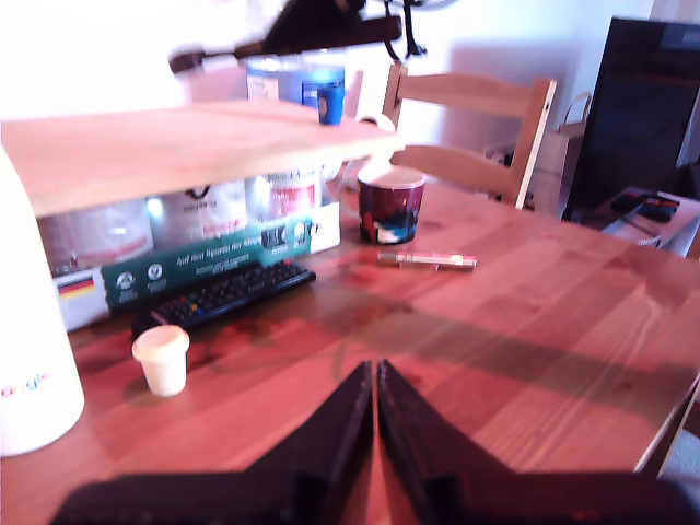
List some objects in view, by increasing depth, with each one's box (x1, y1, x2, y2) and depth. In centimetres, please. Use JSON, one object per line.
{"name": "white bottle", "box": [0, 145, 84, 457], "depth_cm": 30.7}
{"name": "small white cup", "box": [132, 325, 189, 397], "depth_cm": 34.5}
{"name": "wooden board", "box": [2, 101, 405, 217], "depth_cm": 39.0}
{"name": "wooden board", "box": [1, 184, 700, 525], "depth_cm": 43.2}
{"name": "black keyboard", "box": [132, 260, 316, 338], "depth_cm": 43.3}
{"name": "small blue cup", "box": [317, 84, 345, 125], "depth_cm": 56.5}
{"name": "dark red mug", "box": [358, 163, 427, 244], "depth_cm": 58.0}
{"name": "wooden chair", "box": [383, 62, 556, 209], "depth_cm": 94.3}
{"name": "black monitor", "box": [563, 19, 700, 224], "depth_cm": 175.9}

